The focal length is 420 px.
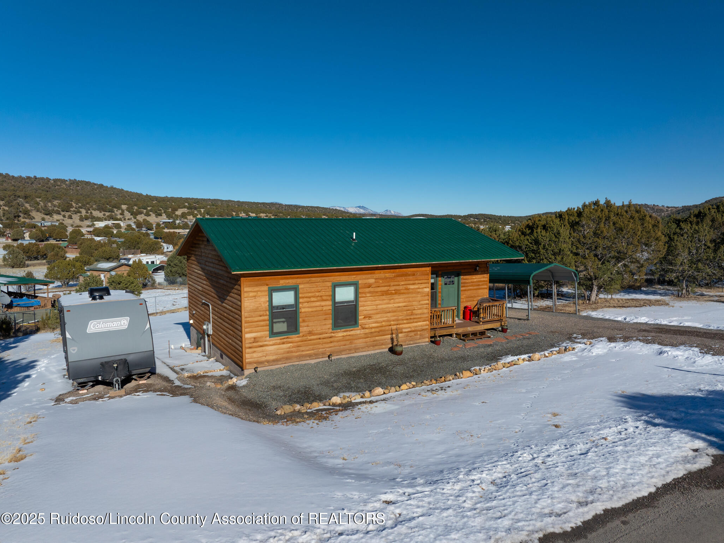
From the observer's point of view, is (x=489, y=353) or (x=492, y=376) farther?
(x=489, y=353)

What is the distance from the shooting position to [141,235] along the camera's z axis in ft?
185

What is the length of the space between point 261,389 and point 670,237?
99.5 feet

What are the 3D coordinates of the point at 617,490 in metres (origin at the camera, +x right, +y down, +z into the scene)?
(3.13, 2.68, 5.11)

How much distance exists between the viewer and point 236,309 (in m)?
11.5

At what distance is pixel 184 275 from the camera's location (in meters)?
40.0

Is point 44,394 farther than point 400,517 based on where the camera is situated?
Yes

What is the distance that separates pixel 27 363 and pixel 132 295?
4925 mm

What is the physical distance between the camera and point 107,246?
48.1m

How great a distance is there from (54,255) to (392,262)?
1860 inches

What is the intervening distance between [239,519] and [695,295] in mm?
30661

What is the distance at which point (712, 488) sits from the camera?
5.18 meters

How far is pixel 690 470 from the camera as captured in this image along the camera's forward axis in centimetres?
556

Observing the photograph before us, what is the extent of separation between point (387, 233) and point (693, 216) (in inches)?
1030

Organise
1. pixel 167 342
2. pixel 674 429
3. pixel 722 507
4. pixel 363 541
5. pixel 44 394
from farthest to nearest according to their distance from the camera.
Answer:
pixel 167 342, pixel 44 394, pixel 674 429, pixel 722 507, pixel 363 541

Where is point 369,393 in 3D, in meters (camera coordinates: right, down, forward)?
(0.17, 2.91, 9.94)

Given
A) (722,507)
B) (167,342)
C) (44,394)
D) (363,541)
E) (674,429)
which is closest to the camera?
(363,541)

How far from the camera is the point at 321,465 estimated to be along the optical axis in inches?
241

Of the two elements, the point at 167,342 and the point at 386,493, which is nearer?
the point at 386,493

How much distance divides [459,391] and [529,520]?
18.0 ft

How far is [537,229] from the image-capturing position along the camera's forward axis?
2591 centimetres

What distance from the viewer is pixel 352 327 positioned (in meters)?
12.7

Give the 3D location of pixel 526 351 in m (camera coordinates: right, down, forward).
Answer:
(5.28, 2.57, 13.37)
